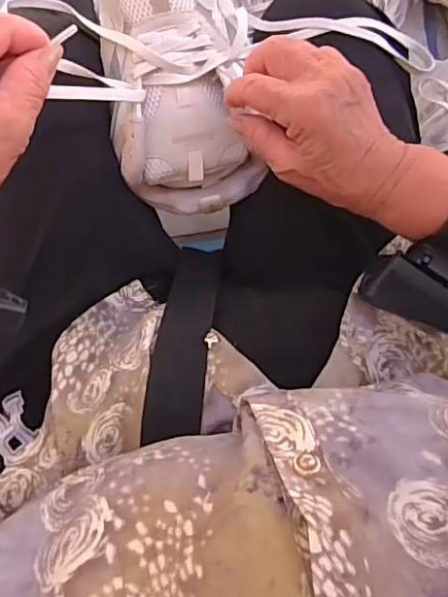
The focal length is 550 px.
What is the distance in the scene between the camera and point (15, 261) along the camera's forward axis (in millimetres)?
377

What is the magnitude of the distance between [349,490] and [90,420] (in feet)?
0.536

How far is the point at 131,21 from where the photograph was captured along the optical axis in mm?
374

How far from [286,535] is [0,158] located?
199 millimetres

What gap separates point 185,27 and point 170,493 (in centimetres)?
30.6

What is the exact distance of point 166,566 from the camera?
200 millimetres

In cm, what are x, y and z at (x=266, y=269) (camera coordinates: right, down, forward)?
(3.0, -2.5, 40.8)

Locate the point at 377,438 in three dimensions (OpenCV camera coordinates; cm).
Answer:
(6.2, 5.4, 23.7)

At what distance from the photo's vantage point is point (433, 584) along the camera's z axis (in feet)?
0.646

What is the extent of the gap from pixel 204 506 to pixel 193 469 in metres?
0.019

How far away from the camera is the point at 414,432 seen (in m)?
0.237

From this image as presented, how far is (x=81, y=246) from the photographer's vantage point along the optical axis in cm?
37.5

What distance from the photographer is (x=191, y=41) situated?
0.371 m

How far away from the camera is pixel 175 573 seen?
196 millimetres

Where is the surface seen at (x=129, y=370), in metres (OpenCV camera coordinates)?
(-0.056, 0.039, 0.330)

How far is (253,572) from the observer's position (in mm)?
188
